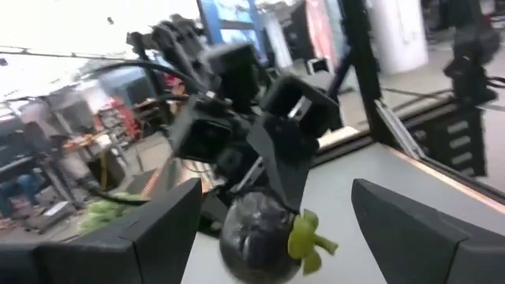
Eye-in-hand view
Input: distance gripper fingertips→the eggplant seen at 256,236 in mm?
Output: 52 millimetres
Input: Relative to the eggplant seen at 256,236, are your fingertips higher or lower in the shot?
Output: higher
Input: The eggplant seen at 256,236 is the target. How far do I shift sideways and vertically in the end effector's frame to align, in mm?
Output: left 9 millimetres / down 45 millimetres
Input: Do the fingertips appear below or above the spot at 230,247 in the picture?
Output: above
